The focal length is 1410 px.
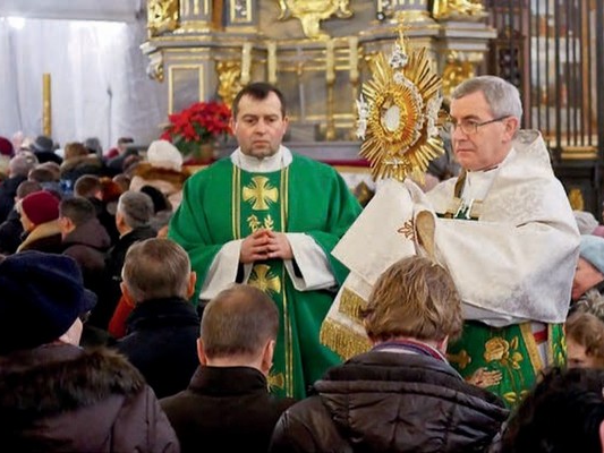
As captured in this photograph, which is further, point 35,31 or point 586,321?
point 35,31

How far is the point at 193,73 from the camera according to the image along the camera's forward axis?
39.3ft

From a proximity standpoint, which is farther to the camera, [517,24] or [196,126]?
[517,24]

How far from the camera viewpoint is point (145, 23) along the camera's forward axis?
1464cm

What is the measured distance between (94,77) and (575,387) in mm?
16156

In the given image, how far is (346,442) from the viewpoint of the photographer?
3.36 metres

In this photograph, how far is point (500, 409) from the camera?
3.45 meters

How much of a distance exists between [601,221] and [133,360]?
8.54 meters

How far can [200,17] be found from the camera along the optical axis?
1198 cm

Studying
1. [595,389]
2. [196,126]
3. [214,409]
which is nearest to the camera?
[595,389]

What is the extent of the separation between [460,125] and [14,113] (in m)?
17.3

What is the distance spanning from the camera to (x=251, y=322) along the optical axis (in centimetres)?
380

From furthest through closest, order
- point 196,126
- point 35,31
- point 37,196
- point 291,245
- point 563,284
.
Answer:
point 35,31 > point 196,126 > point 37,196 > point 291,245 > point 563,284

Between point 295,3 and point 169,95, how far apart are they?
1.34 m

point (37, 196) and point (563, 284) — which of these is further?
point (37, 196)

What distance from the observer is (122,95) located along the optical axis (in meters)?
17.0

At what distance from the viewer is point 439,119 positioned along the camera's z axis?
15.1ft

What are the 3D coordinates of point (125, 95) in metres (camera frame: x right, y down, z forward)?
(-2.12, -1.57, 16.92)

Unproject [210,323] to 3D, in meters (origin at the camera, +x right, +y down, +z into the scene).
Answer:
(-0.25, 0.26, 3.81)

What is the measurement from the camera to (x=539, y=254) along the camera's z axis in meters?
4.40

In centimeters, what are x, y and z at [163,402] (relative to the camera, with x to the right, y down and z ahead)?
(-37, 47, 377)

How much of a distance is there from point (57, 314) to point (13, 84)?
18.3m

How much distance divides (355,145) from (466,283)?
22.9 ft
